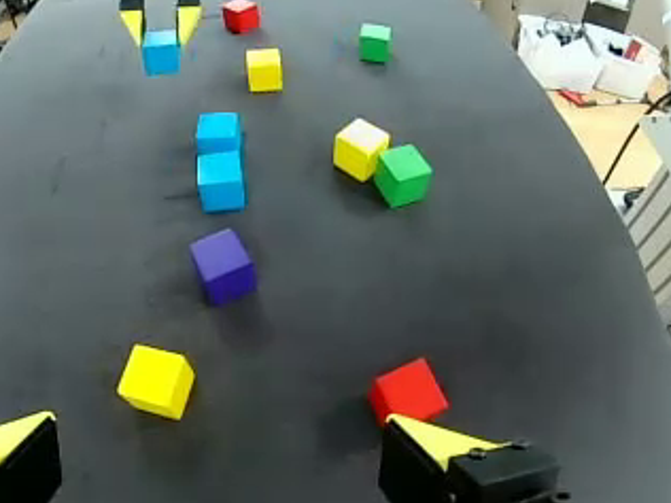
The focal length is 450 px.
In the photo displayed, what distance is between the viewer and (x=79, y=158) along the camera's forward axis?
0.340 meters

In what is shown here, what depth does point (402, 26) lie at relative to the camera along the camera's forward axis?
0.497 metres

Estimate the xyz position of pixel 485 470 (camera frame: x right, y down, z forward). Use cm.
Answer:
(3.1, 4.0, 7.5)

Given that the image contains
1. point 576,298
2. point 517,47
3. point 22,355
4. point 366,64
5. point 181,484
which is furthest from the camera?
point 517,47

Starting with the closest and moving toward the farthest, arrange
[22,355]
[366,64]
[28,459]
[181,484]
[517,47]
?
[28,459] → [181,484] → [22,355] → [366,64] → [517,47]

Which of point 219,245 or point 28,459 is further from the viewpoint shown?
point 219,245

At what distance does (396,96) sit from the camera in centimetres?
41.0

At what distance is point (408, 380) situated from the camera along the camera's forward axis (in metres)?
0.228

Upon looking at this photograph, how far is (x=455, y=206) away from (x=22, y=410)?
336 mm

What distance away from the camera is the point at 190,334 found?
0.855ft

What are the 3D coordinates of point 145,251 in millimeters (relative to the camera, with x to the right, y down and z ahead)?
(-131, 0, 291)

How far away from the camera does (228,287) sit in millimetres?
265

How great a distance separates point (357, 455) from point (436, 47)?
43.4 centimetres

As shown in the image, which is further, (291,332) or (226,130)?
(226,130)

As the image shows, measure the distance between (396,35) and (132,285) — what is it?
407mm

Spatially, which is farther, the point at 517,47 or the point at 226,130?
the point at 517,47

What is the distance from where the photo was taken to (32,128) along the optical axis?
14.23 inches

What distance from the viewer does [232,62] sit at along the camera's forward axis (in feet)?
1.406

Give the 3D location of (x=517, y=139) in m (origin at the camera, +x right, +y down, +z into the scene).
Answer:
(0.177, -0.103, 0.392)

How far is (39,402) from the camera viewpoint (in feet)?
0.721

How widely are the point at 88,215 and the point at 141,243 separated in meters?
0.058

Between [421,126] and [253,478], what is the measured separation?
0.313 meters

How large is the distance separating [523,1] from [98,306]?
2160mm
